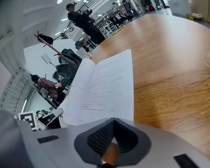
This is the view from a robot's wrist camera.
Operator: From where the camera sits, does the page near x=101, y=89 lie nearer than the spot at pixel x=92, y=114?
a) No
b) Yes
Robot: a)
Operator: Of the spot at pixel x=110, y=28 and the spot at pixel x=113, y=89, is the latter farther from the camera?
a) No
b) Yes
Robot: a)
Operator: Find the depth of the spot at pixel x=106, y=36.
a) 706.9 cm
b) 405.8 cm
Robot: b)
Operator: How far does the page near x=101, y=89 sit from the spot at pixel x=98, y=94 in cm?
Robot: 1.6 cm
